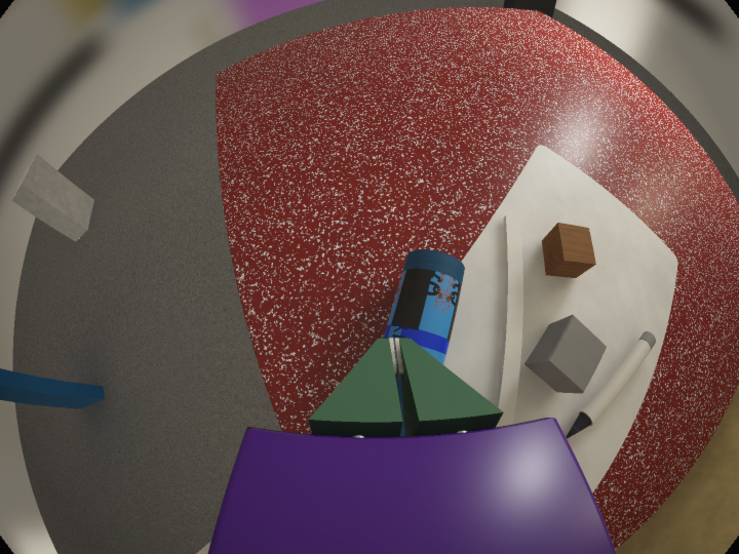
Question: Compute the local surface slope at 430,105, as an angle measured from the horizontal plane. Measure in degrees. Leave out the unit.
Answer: 0

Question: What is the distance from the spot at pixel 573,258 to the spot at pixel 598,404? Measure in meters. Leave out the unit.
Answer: 0.126

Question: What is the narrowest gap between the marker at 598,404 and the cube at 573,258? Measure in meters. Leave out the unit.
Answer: 0.094

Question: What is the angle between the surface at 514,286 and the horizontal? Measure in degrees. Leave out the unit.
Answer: 0

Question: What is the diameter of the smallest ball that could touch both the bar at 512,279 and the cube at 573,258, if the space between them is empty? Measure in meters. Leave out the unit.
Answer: 0.025

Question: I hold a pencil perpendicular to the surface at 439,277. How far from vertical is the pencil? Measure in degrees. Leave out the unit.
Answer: 11

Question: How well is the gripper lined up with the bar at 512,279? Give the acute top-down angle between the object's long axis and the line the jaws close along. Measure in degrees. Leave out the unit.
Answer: 81

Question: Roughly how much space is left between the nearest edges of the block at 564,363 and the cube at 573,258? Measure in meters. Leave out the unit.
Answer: 0.045

